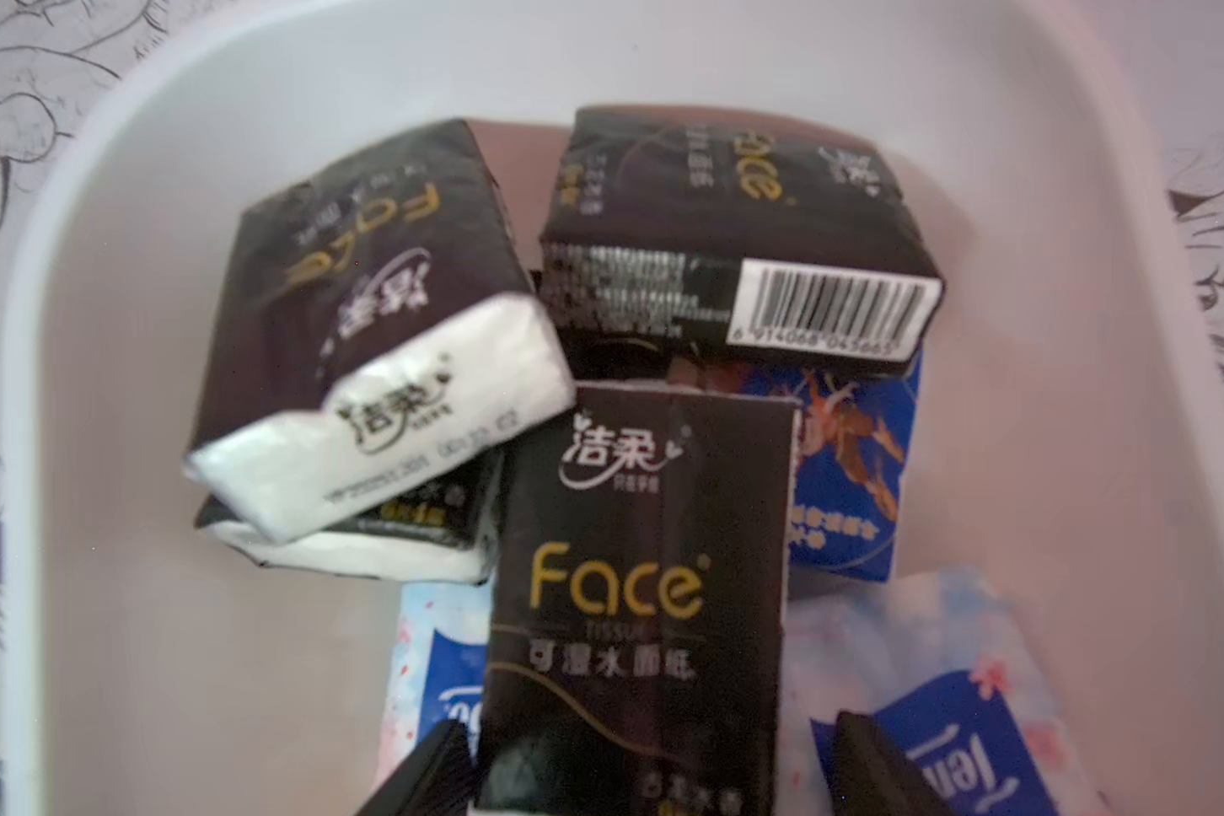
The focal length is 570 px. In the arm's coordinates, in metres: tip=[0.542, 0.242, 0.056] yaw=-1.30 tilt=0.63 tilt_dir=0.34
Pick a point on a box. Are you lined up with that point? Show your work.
Box: pixel (119, 373)
Going straight down, the gripper lands at: (654, 751)
Error right in the image ≈ -0.083 m
Error up in the image ≈ 0.055 m
Image right, in the arm's axes = (cos(yaw), sin(yaw)) = (cos(-1.30), sin(-1.30)) = (0.267, -0.964)
Image up, in the arm's axes = (-sin(yaw), cos(yaw)) = (0.964, 0.267)
Move = error right · image right + error up · image up = -0.083 · (0.267, -0.964) + 0.055 · (0.964, 0.267) = (0.031, 0.095) m
Target = tip + move = (0.542, 0.242) + (0.031, 0.095) = (0.573, 0.337) m
Distance to move = √(0.031² + 0.095²) = 0.100 m
Lined up (within 0.02 m)? 0.100 ≥ 0.02, so no
